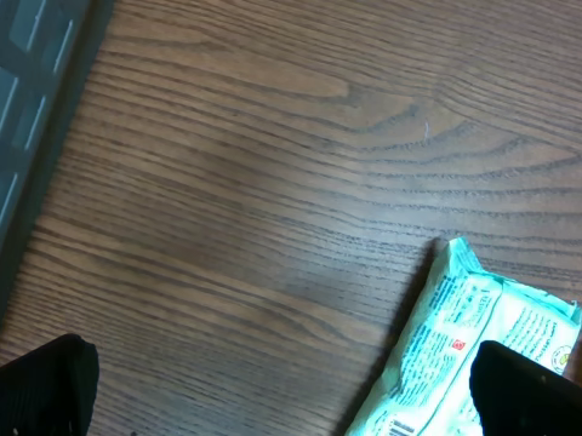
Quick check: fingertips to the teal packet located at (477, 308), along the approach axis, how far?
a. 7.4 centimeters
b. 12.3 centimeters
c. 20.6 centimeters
a. 7.4 centimeters
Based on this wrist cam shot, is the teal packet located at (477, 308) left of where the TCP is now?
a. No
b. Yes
a. No
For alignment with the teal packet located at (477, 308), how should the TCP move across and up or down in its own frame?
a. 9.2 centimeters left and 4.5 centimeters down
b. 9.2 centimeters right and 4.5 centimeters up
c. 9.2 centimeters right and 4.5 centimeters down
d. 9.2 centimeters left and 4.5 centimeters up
c. 9.2 centimeters right and 4.5 centimeters down
